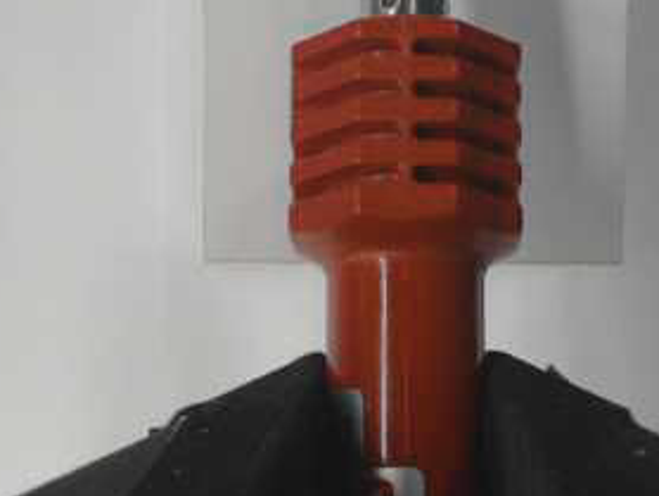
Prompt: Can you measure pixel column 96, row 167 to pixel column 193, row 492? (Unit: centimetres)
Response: About 11.9 cm apart.

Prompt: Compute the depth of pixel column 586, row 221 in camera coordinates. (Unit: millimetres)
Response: About 209 mm from the camera.

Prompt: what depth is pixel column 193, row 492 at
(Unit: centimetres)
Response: 10.2 cm from the camera.

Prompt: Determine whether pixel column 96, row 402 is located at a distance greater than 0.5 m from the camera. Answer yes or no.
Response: No.

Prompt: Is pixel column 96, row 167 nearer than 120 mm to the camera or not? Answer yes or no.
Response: No.

